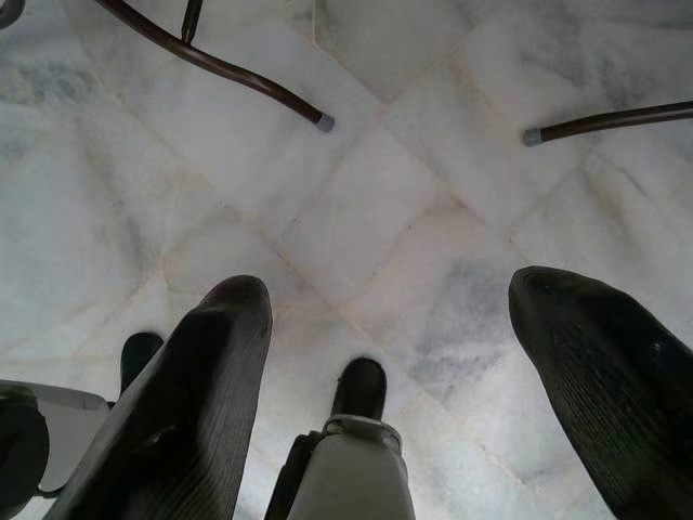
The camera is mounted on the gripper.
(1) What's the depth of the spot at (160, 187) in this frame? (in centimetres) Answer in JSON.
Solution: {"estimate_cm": 70}
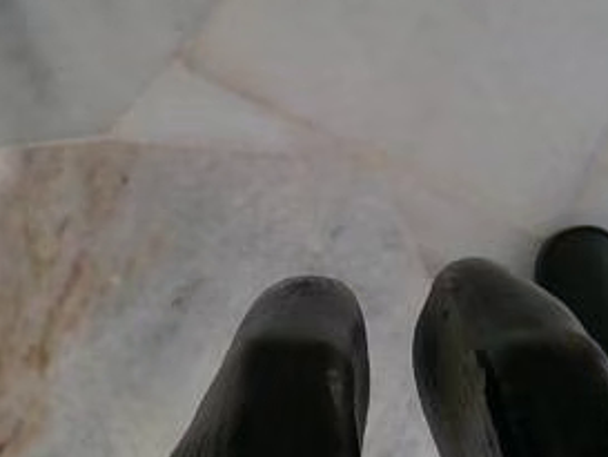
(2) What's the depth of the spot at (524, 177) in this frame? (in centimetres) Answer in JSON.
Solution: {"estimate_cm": 67}
